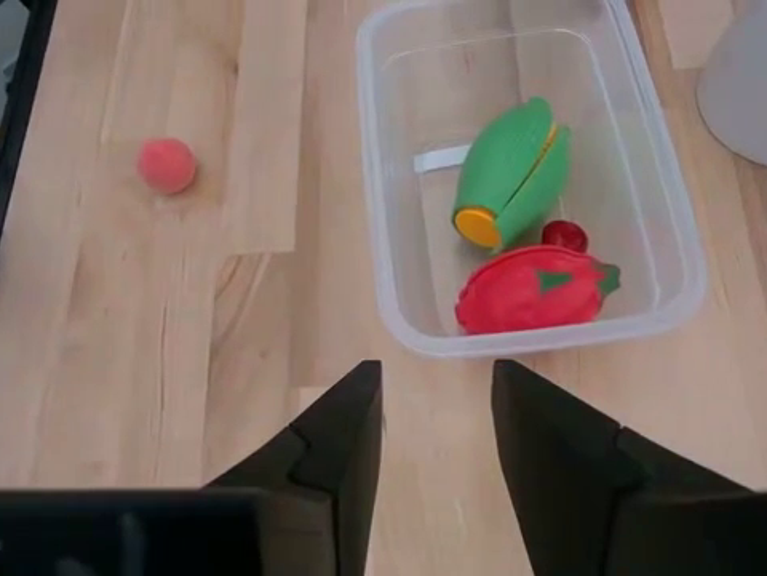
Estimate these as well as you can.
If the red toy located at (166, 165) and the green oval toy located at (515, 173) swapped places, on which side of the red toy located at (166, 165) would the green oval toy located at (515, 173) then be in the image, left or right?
left

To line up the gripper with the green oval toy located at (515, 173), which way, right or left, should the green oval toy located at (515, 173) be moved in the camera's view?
left

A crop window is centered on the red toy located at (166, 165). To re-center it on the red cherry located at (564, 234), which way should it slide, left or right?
right

